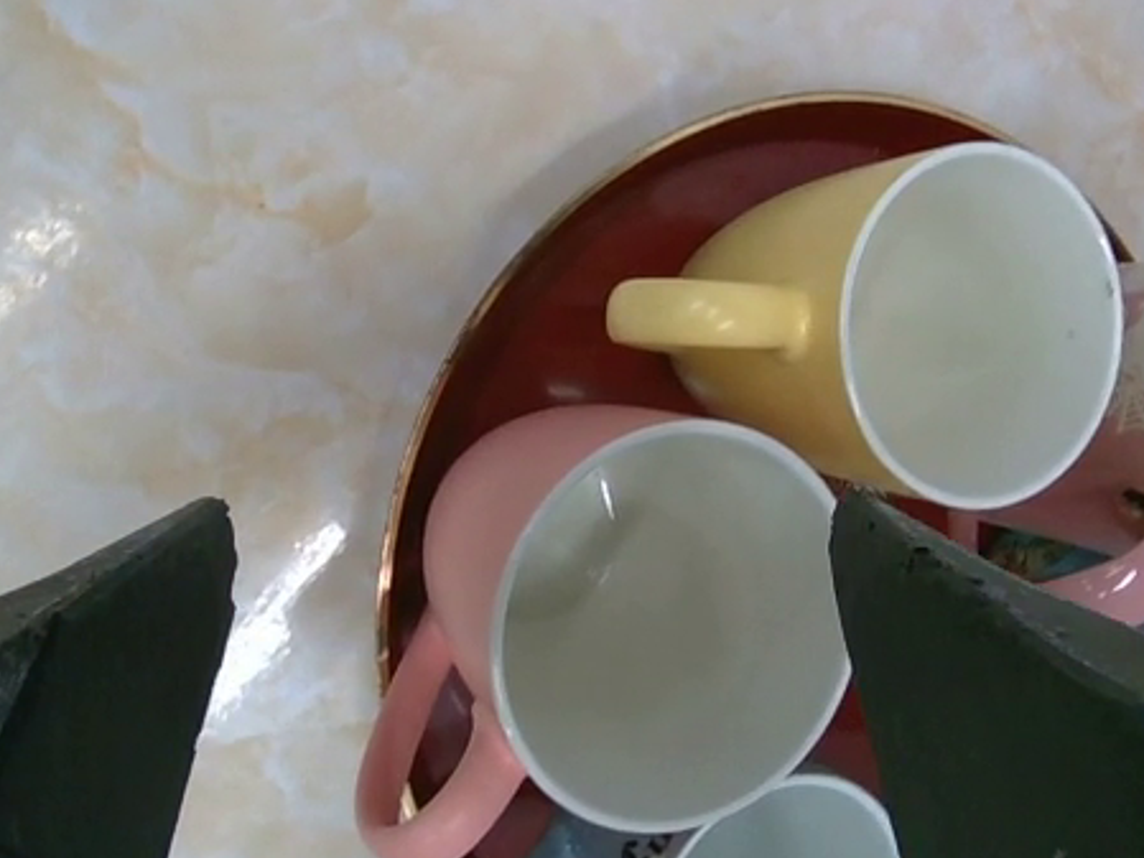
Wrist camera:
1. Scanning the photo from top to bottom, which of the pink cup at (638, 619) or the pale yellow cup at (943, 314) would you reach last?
the pink cup
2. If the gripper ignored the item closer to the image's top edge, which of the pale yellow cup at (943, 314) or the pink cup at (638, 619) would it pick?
the pink cup
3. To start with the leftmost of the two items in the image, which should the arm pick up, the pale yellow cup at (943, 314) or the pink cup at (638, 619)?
the pink cup
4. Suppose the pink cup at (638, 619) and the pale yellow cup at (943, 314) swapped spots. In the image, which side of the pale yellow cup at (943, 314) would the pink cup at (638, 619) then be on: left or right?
right
